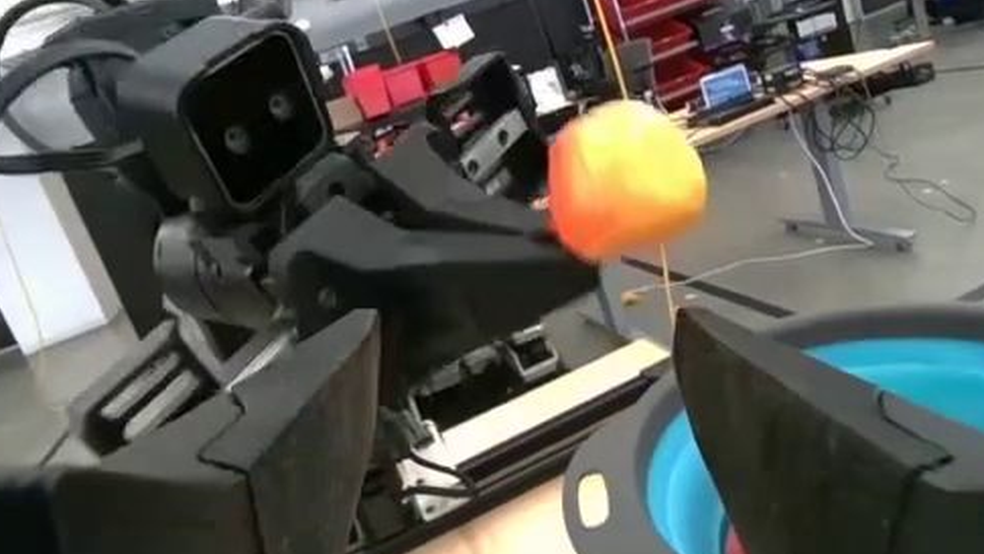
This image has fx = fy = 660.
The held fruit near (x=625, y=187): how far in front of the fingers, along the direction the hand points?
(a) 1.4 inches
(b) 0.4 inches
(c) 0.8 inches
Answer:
(c) 0.8 inches
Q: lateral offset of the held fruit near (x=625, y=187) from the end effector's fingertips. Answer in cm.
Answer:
2.0 centimetres to the right.
